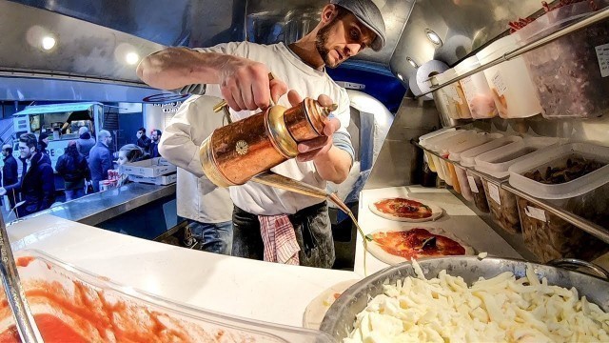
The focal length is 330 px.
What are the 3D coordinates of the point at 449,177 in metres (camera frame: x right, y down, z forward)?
(0.71, 0.03, 1.59)

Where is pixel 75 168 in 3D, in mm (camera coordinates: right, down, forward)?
(-2289, -33, 3270)

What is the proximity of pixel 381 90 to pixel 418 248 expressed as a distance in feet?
4.62

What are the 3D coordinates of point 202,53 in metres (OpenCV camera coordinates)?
(-0.36, -0.41, 1.14)

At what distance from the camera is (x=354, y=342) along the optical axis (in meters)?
0.56

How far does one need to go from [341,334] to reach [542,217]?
619mm

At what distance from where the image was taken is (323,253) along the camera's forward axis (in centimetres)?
181

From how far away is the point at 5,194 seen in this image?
2.51 metres

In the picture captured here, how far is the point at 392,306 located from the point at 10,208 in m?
3.09

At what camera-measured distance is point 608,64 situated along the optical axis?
0.69m

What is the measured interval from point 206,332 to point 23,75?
1.94 metres

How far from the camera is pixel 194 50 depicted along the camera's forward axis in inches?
49.3

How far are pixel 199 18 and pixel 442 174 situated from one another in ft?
5.62

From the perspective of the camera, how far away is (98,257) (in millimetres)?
1144

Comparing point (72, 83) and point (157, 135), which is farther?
point (157, 135)

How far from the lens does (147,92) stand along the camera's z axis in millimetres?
2518

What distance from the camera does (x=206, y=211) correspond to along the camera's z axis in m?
2.69

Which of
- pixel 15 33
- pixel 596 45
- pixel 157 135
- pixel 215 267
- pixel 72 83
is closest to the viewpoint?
pixel 596 45

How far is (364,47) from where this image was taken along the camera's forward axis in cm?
172

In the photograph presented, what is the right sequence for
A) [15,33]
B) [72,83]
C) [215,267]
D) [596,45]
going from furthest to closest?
[72,83]
[15,33]
[215,267]
[596,45]

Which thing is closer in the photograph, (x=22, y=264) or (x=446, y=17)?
(x=22, y=264)

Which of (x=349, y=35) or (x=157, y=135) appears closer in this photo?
(x=349, y=35)

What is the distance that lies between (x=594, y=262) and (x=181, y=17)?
2210 mm
